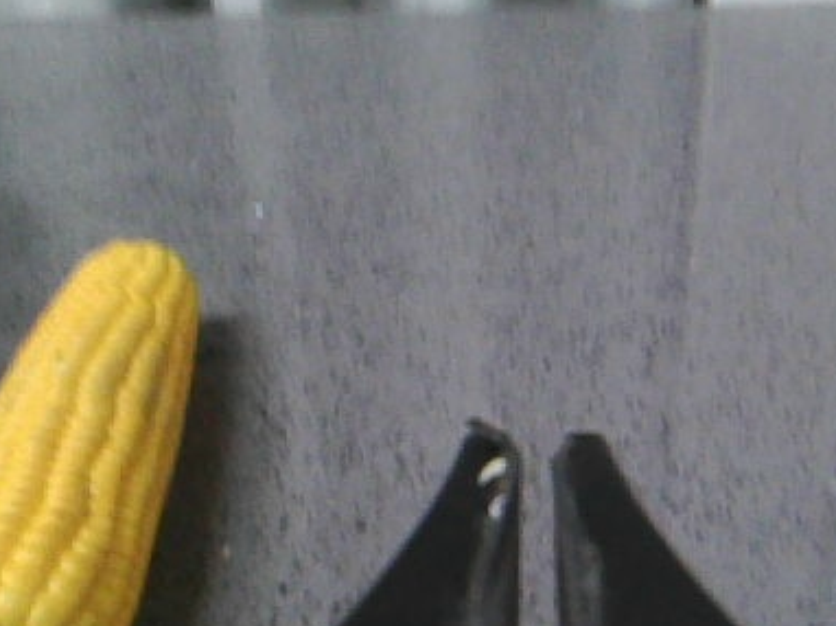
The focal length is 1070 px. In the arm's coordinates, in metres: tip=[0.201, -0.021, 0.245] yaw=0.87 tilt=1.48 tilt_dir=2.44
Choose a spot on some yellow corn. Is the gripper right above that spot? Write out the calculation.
Yellow corn: pixel (7, 609)
Going straight down, the gripper lands at: (550, 504)
Offset right in the picture ≈ -0.106 m
Offset up in the picture ≈ 0.066 m (as if seen from straight overhead; perspective puts the point's pixel below the landing spot)
Picture right, in the arm's axes = (cos(yaw), sin(yaw)) = (cos(0.87), sin(0.87)) = (0.645, 0.764)
Picture up, in the arm's axes = (-sin(yaw), cos(yaw)) = (-0.764, 0.645)
Move = offset right × picture right + offset up × picture up = -0.106 × (0.645, 0.764) + 0.066 × (-0.764, 0.645) = (-0.119, -0.038) m
Target = tip + move = (0.201, -0.021) + (-0.119, -0.038) = (0.082, -0.059) m
Distance to move = √((-0.119)² + (-0.038)²) = 0.125 m
Lined up (within 0.02 m)? 0.125 ≥ 0.02, so no
